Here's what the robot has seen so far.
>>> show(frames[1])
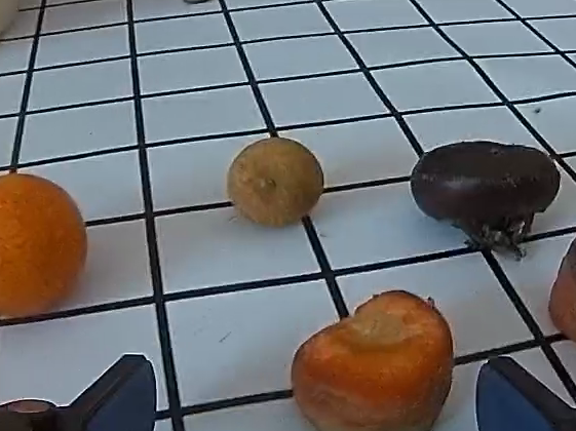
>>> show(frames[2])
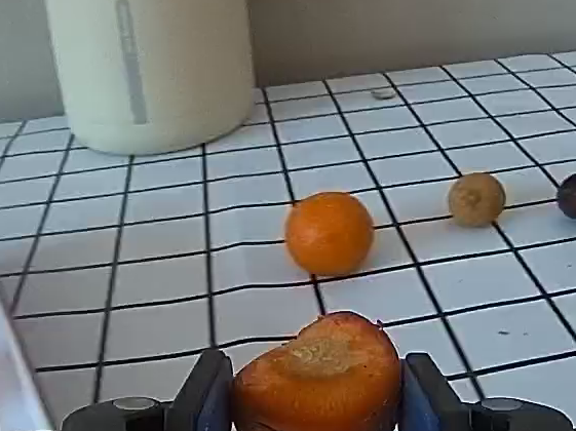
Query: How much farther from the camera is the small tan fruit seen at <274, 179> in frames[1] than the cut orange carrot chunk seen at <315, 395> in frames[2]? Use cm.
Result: 8.6 cm.
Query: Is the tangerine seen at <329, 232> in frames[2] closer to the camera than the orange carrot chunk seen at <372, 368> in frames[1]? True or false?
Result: False.
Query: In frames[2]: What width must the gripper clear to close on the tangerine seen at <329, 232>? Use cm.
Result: 4.1 cm.
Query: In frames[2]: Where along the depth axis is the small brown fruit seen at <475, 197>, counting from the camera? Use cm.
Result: 37.1 cm.
